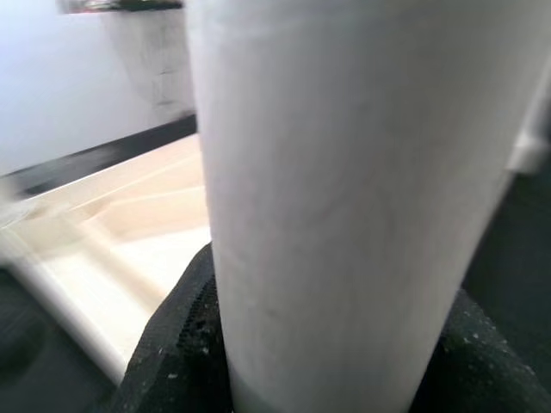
Estimate depth: the surface at 236,390. (in cm)
Answer:
Roughly 6.1 cm.
What distance is the white tube near 343,188 from the camera at in cm?
Answer:
The depth is 4.4 cm.
Tell me the distance from the viewpoint to the surface at 317,257. (in cm)
Answer:
4.9 cm, roughly.
Depth order question: does the surface at 467,306 come after the surface at 111,181 going away from the camera? Write 1 for yes and 0 for no.
Answer:
0
Between the surface at 82,211 and the surface at 462,193, what's closest to the camera?
Answer:
The surface at 462,193, by the look of it.
Can you tell how far the surface at 22,269 is from the camera in cm?
Answer:
Maybe 28.5 cm.
